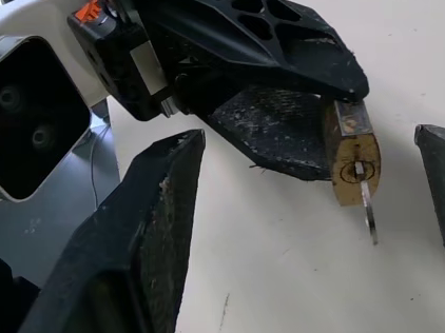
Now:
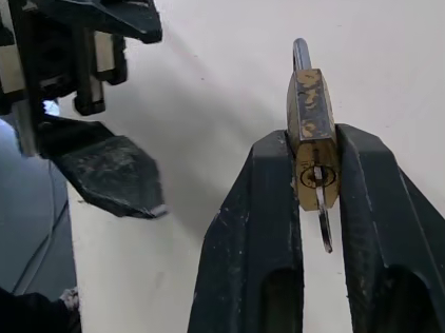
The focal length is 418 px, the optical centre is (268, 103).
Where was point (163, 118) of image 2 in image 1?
hidden
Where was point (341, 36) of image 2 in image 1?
[411, 44]
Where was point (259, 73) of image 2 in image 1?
hidden
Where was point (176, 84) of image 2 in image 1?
hidden
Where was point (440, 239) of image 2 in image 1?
on the gripper
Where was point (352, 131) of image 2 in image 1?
on the gripper
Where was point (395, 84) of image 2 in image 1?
out of view
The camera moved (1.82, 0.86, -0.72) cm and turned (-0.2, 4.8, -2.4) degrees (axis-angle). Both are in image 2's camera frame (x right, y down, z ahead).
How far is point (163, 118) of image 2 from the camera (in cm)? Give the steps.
In image 1: hidden, so can't triangulate
Depth ≈ 26.1 cm
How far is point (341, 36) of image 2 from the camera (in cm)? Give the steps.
In image 1: (411, 44)
Lens distortion: small
Without the rotation = (411, 44) rotated by (0.2, -4.8, 2.4) degrees = (375, 49)
Disparity in x = 375 − 341 = 34 px
Pixels from centre = 375 − 268 = 107 px
Depth = (focal length × move right − pixels from centre × move ahead) ÷ disparity = (418 × 1.82 − 107 × (-0.72)) ÷ 34 = (760.76 − (-77.04)) ÷ 34 = 837.8 ÷ 34 = 24.6 cm
